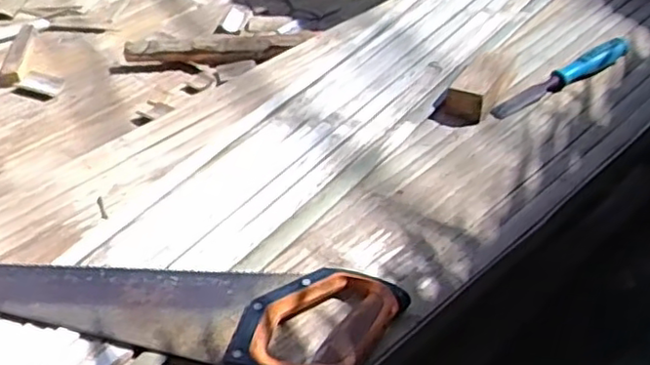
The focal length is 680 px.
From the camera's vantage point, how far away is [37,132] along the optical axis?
166.2cm

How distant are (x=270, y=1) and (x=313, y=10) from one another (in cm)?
15.5

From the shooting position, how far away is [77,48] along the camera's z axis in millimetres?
1926

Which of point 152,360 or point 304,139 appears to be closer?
point 152,360

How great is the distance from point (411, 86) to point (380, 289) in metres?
0.369

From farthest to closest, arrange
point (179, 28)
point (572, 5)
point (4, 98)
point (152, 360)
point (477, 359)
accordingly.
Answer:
point (179, 28), point (4, 98), point (477, 359), point (572, 5), point (152, 360)

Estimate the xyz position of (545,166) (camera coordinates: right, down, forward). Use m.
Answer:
(0.260, -0.019, 0.808)

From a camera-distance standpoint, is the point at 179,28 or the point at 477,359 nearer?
the point at 477,359

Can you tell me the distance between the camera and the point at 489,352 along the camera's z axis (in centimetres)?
151.8

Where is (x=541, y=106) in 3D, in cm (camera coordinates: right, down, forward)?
(28.3, -9.9, 89.4)

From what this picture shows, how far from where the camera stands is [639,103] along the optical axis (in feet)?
2.869

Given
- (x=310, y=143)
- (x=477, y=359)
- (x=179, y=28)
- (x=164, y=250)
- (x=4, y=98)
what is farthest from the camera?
(x=179, y=28)

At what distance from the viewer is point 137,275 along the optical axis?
70.1 centimetres

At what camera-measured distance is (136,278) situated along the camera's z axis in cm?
69.9

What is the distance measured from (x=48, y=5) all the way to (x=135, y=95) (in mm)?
618

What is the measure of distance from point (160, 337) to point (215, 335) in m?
0.054

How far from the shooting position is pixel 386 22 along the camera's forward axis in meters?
1.068

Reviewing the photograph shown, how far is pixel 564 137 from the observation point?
845 millimetres

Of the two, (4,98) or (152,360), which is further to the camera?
(4,98)

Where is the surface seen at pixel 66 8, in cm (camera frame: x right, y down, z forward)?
(-79.3, -53.5, 209.8)

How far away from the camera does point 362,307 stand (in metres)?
0.649

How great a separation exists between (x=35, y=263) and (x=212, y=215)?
198 millimetres

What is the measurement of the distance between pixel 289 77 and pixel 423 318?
1.489ft
